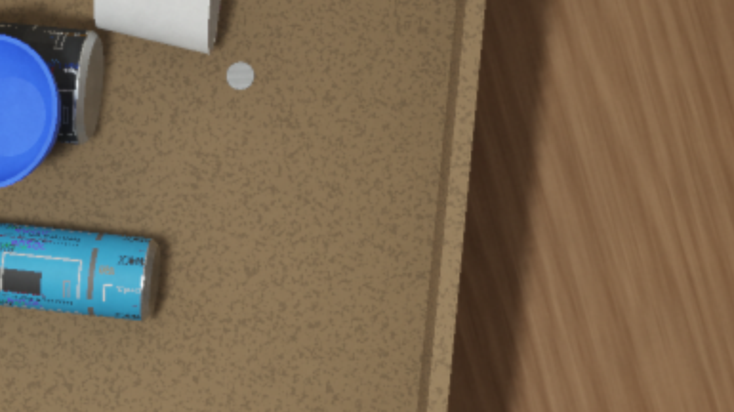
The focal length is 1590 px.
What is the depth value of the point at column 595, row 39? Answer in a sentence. The range from the camera to the point at column 595, row 39 is 107 cm.
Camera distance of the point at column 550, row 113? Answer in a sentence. From the lens, the point at column 550, row 113 is about 106 cm away.
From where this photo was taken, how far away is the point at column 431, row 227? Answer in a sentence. The estimated depth of the point at column 431, row 227 from the camera is 105 cm.
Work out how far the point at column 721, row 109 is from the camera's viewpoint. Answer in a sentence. The point at column 721, row 109 sits 106 cm from the camera.
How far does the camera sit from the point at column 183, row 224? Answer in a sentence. From where the picture was taken, the point at column 183, row 224 is about 105 cm away.
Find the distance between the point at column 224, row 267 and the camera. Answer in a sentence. The distance from the camera to the point at column 224, row 267 is 104 cm.
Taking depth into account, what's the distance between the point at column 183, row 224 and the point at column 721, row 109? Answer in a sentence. The point at column 183, row 224 and the point at column 721, row 109 sit about 36 cm from each other.
